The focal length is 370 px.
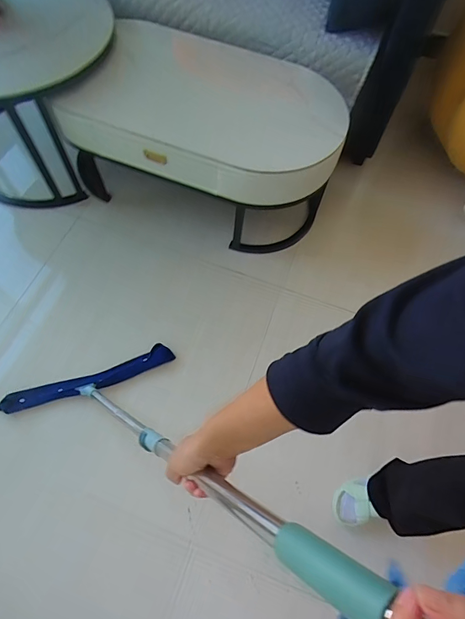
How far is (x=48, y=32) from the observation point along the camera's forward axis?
3.983 ft

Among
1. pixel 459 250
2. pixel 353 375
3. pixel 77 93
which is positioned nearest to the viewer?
pixel 353 375

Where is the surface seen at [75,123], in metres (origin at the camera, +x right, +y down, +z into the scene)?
(-0.469, -0.557, 1.095)

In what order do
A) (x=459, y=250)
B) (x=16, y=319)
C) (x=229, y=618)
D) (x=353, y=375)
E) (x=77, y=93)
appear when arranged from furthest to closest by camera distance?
(x=459, y=250) → (x=16, y=319) → (x=77, y=93) → (x=229, y=618) → (x=353, y=375)

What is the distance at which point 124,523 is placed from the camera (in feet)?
3.12

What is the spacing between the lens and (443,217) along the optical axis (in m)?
1.56

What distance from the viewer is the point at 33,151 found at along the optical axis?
124.2cm

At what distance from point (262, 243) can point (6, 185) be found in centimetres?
139.9

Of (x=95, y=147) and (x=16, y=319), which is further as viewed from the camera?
(x=16, y=319)

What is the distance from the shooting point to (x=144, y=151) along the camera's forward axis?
3.608 ft

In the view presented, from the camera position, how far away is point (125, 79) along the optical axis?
115.4 cm

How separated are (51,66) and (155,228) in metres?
0.59

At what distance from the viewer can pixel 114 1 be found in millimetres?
1297

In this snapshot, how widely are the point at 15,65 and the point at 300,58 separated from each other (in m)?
0.94

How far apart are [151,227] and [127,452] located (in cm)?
78.2

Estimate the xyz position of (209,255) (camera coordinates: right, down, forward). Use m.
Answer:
(-0.087, -0.204, 1.380)

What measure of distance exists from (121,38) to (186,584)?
5.511ft

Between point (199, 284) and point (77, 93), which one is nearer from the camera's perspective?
point (77, 93)

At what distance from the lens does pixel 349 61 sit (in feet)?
3.94

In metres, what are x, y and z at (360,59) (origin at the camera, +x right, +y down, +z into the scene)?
(0.418, -0.820, 1.195)

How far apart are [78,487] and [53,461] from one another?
0.10 meters

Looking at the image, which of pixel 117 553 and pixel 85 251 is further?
pixel 85 251

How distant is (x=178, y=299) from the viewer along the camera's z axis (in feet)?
4.73
